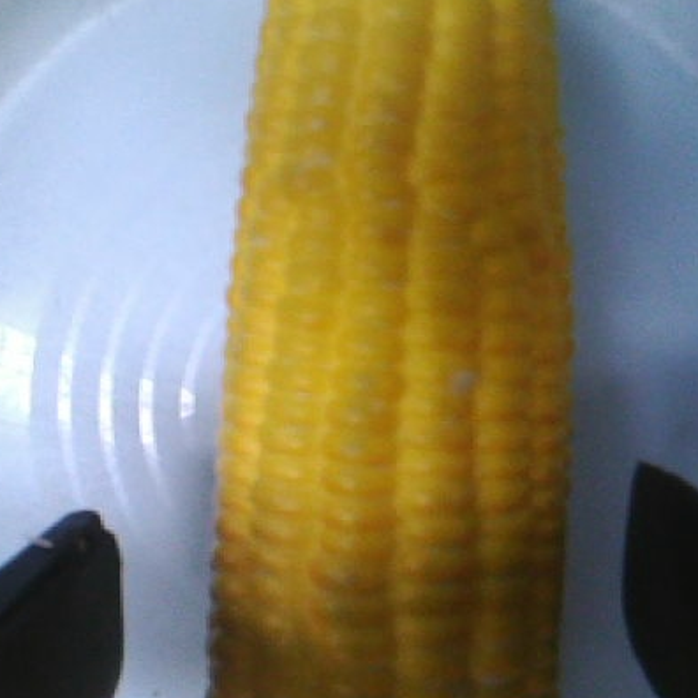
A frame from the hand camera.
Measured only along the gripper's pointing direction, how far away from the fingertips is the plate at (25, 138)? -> About 41 mm along the axis.
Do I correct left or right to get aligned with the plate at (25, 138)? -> The plate at (25, 138)? left.
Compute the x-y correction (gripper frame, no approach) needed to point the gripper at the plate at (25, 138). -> Shift 56 mm left and 51 mm up.
